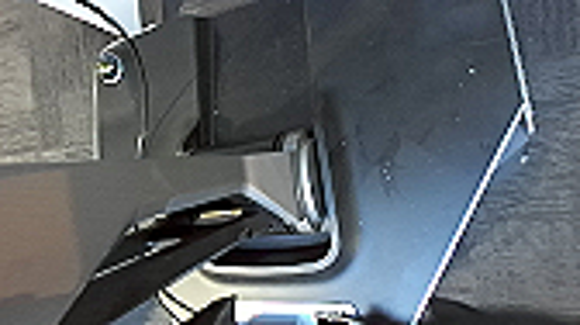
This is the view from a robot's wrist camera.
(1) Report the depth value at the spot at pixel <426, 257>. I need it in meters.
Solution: 0.357 meters
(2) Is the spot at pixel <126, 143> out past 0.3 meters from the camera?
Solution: yep
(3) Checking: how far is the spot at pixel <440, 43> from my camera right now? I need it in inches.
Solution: 14.4 inches
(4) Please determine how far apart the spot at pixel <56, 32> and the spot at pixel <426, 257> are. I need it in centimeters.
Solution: 119.4 centimeters
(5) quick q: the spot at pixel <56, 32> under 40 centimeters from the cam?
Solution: nope
